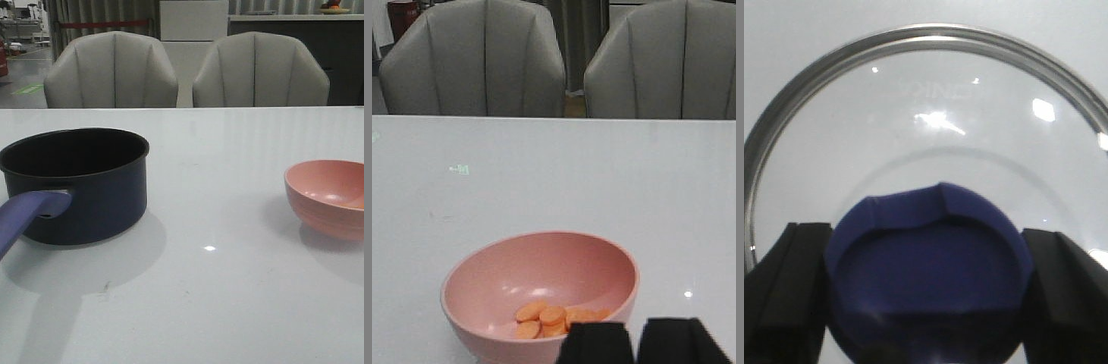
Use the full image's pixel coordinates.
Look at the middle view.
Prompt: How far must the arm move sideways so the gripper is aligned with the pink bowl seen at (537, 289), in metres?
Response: 0.076 left

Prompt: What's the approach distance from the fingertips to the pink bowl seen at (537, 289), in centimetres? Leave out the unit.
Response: 27.4

